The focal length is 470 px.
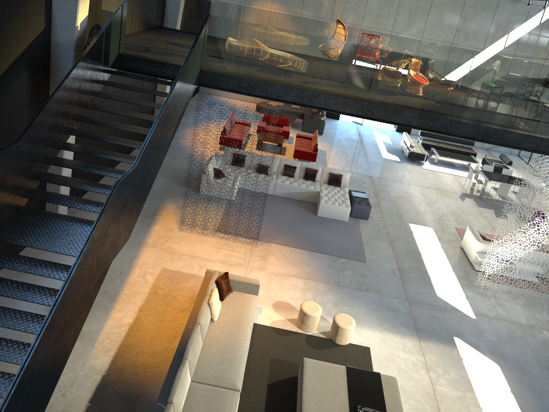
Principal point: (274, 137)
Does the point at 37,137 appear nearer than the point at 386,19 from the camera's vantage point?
Yes

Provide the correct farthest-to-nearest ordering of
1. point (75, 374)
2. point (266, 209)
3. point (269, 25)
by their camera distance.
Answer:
point (269, 25) > point (266, 209) > point (75, 374)

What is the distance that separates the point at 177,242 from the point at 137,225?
1.09 metres

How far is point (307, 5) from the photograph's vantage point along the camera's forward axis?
21389 mm

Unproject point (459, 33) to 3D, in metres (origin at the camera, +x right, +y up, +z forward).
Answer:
(8.35, 4.67, 21.21)

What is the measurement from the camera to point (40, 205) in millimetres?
9572

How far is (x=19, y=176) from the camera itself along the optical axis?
693 cm

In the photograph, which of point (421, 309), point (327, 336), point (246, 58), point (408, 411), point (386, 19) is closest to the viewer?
point (408, 411)

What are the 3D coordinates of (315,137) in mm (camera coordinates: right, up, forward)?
(1493, 6, 17123)

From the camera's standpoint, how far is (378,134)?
21.8 metres

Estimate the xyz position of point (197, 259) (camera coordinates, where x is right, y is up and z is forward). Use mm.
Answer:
(-1635, -2606, 9998)

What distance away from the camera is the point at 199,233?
1101 cm

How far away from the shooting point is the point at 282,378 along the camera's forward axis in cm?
742

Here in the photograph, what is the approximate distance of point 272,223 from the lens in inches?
474

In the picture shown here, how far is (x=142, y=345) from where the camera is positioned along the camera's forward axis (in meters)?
7.54

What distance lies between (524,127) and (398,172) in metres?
6.71

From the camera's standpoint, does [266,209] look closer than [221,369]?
No

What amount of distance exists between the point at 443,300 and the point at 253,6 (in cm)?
1557

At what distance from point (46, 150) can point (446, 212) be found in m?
11.8

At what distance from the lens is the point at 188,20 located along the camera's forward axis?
1169 inches

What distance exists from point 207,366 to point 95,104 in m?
5.03

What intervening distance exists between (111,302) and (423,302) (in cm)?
632

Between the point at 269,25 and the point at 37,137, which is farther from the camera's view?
the point at 269,25
